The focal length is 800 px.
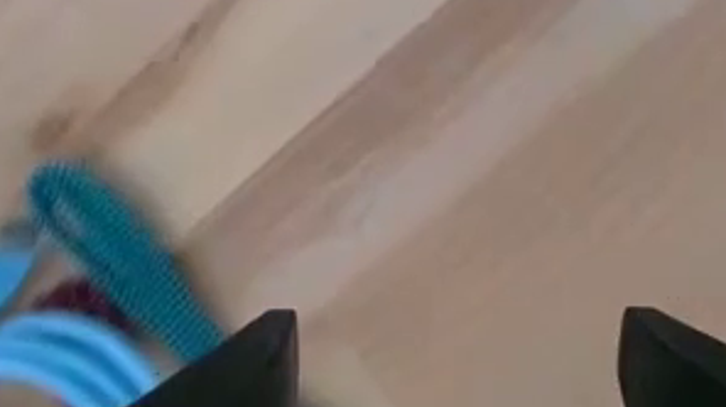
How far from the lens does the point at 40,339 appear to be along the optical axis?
0.267 metres

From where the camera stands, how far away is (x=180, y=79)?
25.9 centimetres

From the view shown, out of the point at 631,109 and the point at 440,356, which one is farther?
the point at 440,356

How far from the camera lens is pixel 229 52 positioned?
0.254m

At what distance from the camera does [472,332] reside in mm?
261

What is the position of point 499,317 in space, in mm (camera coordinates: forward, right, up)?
(258, 44, -37)

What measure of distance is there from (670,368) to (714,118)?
0.162 meters

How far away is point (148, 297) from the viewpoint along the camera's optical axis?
0.271m

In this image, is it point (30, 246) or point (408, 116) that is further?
point (30, 246)

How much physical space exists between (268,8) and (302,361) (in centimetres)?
11.9

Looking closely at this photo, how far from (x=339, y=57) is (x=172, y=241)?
86 millimetres

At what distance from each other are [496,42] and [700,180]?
0.074 m

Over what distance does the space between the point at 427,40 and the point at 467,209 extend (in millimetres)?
54

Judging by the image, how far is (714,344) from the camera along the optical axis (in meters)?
0.092

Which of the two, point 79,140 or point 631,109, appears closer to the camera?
point 631,109

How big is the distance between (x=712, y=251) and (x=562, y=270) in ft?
0.148

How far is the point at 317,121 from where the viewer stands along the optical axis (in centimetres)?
25.3

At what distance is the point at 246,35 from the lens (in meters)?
0.251

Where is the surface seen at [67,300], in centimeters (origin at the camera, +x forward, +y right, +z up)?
(27.7, -10.2, -3.3)

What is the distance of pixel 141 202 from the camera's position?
272mm

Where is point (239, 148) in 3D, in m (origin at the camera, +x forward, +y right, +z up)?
(0.261, -0.040, 0.018)
